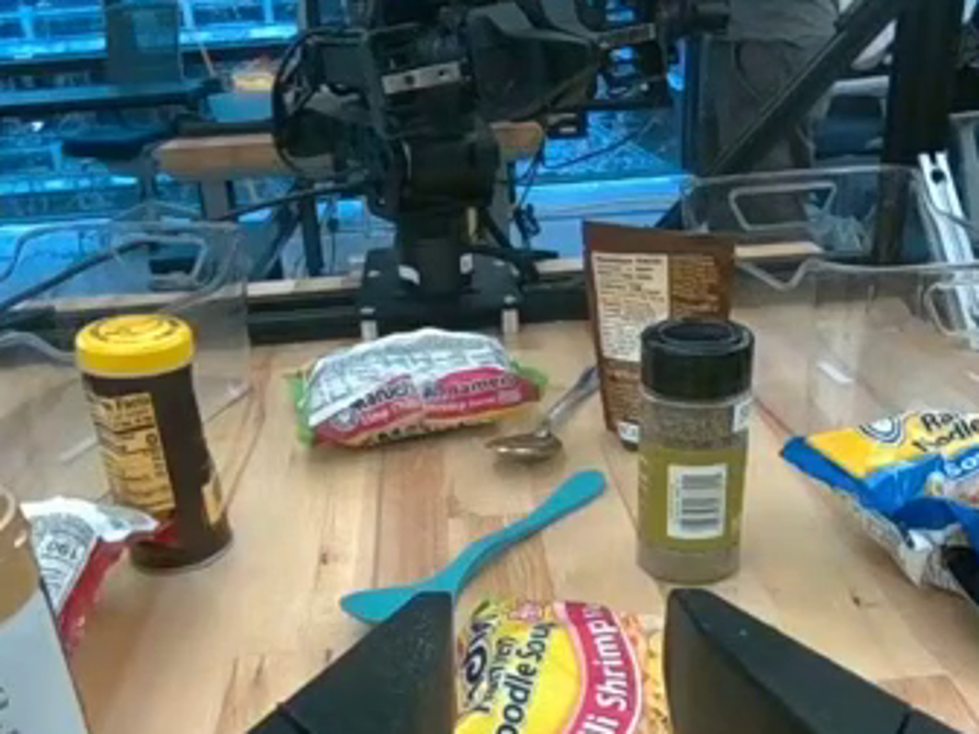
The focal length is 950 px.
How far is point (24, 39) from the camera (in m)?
4.074
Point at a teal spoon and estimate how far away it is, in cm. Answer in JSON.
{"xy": [354, 604], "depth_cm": 37.7}
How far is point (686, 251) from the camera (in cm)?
47.7
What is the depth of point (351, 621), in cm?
39.5
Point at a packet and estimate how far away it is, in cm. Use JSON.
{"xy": [426, 383], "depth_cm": 53.8}
